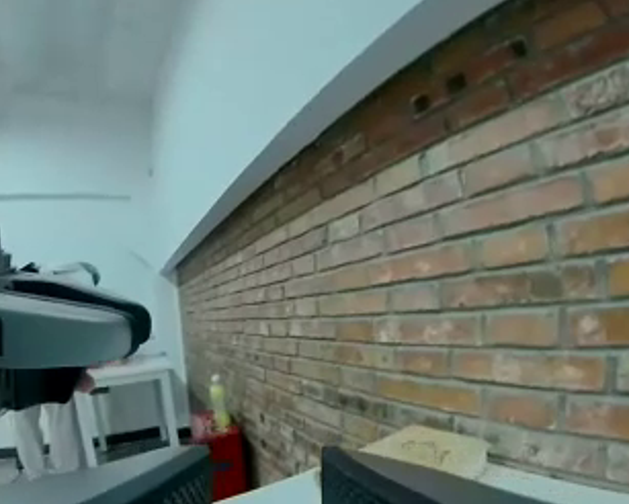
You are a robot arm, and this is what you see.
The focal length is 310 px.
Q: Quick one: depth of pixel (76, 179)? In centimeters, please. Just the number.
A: 222.7
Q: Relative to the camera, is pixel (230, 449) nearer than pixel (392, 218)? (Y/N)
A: N.
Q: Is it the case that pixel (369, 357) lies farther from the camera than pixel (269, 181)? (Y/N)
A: N.
